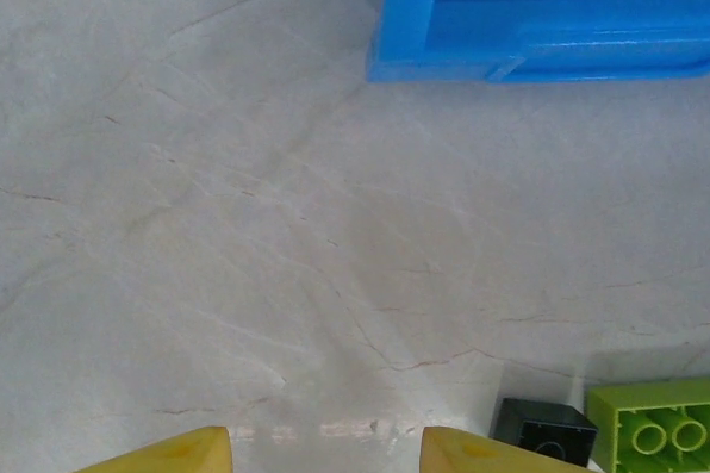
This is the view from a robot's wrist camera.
[request] If a wiper moved rightward across the whole photo, which would it pass later, the lime-green brick at (660, 425) or the small black brick at (543, 425)?
[reply] The lime-green brick.
[request] If the gripper needs to reach the small black brick at (543, 425), does it go left or right from the camera's viewpoint?
[reply] Right.
[request] To slide the lime-green brick at (660, 425) toward the centre of the photo, which side of it should you push on, right or left?
[reply] Right.
